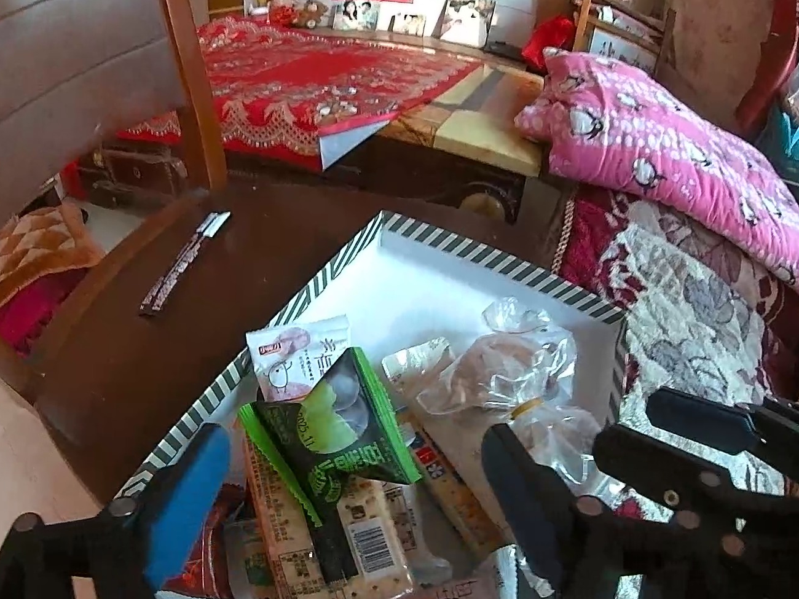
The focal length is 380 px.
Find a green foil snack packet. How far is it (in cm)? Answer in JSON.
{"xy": [335, 434], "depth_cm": 13.7}
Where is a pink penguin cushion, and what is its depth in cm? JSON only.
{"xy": [615, 129], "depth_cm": 36.0}
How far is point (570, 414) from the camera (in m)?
0.152
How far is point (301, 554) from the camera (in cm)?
13.5
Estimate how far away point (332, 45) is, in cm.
100.9
